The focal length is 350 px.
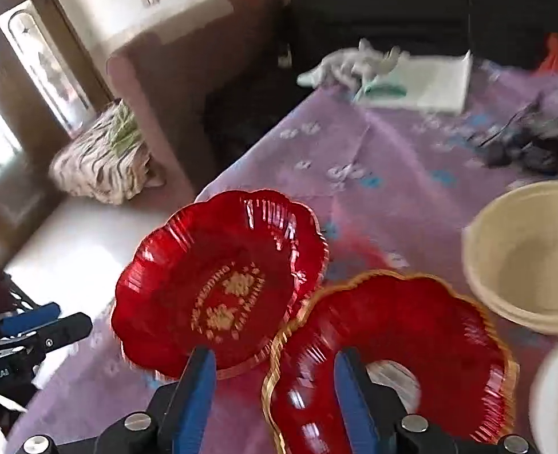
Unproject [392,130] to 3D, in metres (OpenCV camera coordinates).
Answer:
(0.149, -0.130, 0.439)

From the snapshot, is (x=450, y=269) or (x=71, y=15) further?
(x=71, y=15)

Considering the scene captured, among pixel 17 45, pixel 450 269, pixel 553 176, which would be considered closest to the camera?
pixel 450 269

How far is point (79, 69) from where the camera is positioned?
2638 millimetres

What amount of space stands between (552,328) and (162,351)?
0.959 ft

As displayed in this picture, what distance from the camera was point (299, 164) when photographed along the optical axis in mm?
436

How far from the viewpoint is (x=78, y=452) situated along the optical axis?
60 mm

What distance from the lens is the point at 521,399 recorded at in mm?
175

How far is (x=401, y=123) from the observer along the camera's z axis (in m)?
0.445

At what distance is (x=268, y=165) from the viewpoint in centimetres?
45.0

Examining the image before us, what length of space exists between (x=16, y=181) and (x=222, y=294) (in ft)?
9.889

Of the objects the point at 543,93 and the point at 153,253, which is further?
the point at 543,93

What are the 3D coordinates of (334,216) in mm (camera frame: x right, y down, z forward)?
(55, -11, 345)

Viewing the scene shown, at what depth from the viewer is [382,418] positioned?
7.4 centimetres

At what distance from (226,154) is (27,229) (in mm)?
2166

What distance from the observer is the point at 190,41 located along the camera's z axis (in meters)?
1.245

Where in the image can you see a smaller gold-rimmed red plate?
(392, 376)

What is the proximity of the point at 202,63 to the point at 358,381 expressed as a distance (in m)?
1.469
